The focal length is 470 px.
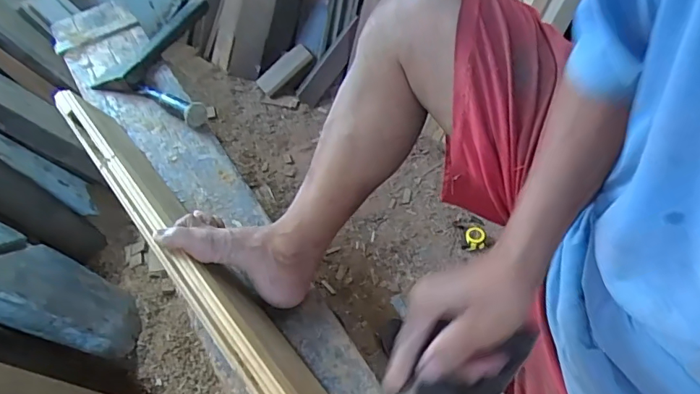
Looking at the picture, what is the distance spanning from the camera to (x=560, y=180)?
381mm

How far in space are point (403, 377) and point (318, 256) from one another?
277mm

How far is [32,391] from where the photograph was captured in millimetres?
788

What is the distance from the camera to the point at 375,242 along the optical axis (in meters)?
1.42

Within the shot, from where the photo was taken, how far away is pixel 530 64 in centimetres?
49.3

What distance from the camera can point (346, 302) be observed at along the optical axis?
4.354 ft

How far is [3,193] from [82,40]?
1.302 ft

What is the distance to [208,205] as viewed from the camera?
78.4 centimetres

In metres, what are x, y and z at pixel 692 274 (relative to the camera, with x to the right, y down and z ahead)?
(0.216, 0.049, 0.295)

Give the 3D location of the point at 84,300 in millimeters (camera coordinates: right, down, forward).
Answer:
(-579, 227, 1023)

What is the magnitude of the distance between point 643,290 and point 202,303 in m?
0.46

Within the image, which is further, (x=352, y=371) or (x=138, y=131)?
(x=138, y=131)

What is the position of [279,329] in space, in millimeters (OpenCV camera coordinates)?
(-99, 185, 654)

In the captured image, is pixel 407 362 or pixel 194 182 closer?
pixel 407 362

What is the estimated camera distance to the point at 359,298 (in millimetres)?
1334

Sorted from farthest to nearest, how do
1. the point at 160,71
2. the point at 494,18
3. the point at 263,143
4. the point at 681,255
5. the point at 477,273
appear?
the point at 263,143, the point at 160,71, the point at 494,18, the point at 477,273, the point at 681,255

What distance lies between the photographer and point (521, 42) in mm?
496

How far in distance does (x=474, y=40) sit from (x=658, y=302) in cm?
29.6

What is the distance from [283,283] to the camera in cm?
64.0

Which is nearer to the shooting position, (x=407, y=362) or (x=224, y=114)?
(x=407, y=362)

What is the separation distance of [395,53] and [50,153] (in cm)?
108.4

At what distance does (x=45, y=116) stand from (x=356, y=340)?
98.4 cm

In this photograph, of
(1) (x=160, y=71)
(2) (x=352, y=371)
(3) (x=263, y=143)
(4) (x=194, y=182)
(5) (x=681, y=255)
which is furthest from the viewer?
(3) (x=263, y=143)
